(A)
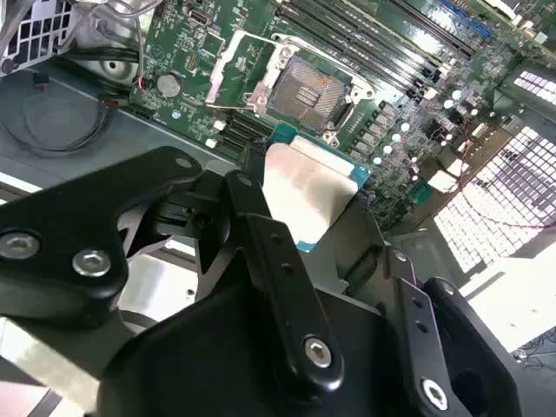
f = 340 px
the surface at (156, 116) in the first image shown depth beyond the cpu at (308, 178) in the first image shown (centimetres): 17
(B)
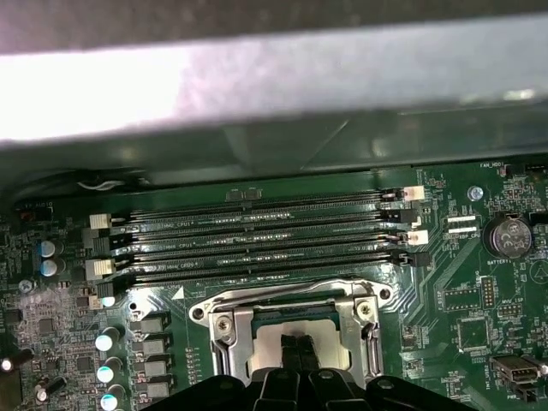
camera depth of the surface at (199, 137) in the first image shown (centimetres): 34
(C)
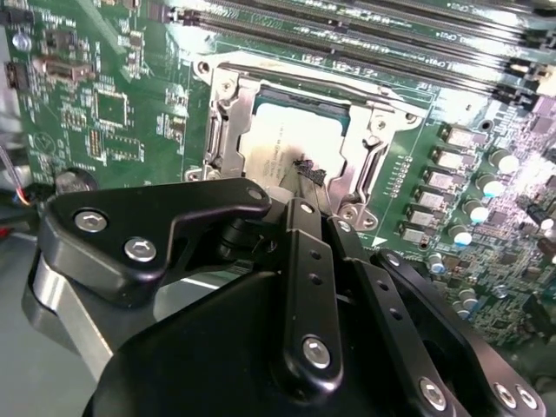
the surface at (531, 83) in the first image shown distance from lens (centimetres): 27
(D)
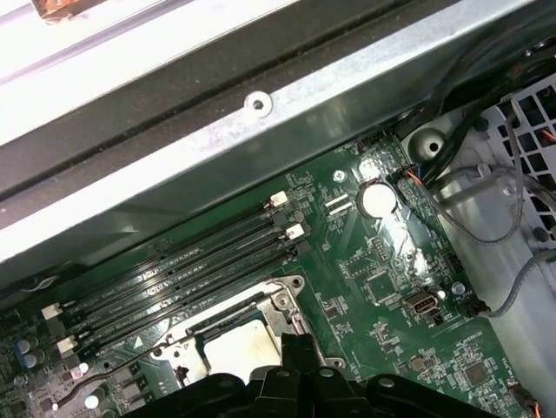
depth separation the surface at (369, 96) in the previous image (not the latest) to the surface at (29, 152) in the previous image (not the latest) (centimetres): 4
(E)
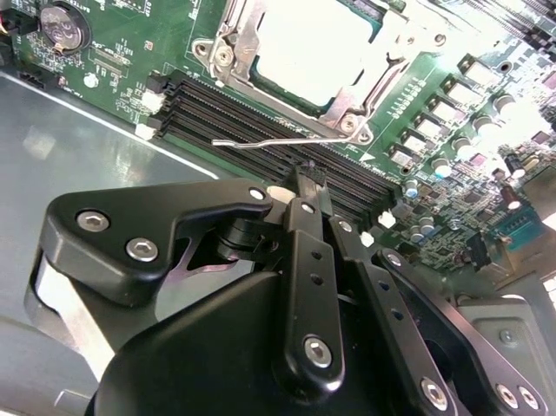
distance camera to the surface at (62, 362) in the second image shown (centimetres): 17
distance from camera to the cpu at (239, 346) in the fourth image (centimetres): 20
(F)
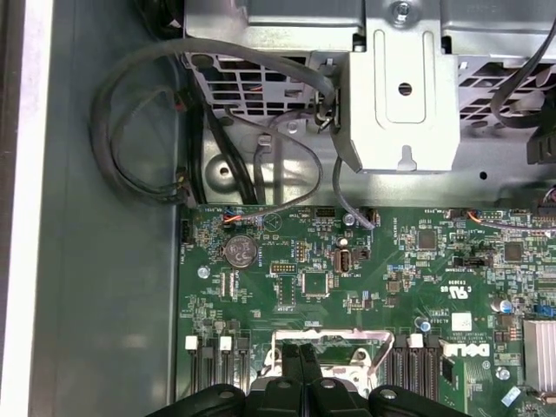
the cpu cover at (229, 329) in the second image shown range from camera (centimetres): 16
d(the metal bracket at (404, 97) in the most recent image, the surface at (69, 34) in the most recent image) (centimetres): 13
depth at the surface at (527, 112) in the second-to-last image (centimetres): 16
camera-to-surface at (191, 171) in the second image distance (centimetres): 15
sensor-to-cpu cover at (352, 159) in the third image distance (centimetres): 16
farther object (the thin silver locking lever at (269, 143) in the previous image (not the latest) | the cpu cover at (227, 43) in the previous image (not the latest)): thin silver locking lever
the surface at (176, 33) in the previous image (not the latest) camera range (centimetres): 16
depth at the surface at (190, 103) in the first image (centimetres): 32
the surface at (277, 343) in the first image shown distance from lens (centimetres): 6
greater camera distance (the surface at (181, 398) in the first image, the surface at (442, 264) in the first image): surface at (442, 264) in the first image
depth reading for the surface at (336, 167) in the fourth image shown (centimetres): 21
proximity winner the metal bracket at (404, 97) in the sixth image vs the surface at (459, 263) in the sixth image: metal bracket at (404, 97) in the sixth image
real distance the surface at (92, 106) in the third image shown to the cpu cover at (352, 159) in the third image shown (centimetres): 13
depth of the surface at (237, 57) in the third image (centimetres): 15
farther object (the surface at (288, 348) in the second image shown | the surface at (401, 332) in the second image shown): surface at (401, 332) in the second image shown
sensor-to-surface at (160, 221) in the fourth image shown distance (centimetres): 18
